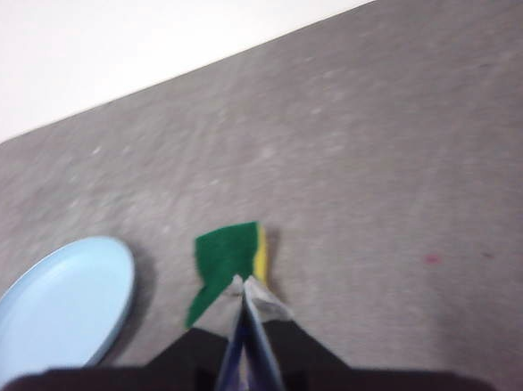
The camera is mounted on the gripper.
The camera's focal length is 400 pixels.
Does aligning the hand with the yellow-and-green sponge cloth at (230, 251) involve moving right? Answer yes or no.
no
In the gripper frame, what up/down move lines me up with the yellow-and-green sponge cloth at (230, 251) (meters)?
Shift 0.089 m down.
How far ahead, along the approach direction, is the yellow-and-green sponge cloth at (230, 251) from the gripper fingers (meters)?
Estimated 0.205 m.
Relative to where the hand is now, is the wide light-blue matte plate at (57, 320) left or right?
Looks like left.
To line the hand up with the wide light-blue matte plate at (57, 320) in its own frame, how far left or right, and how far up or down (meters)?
Shift 0.200 m left and 0.193 m down.
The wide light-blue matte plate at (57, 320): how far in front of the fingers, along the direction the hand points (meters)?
0.248 m.
